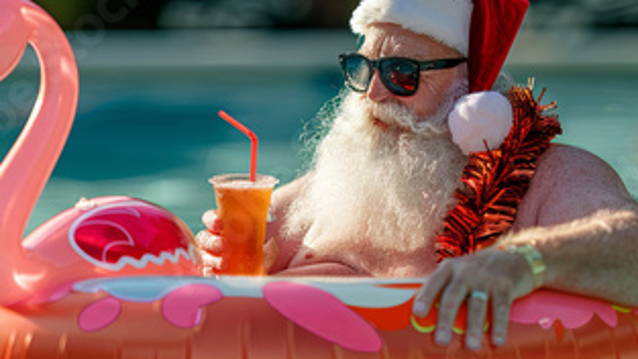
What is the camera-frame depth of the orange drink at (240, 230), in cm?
386.3
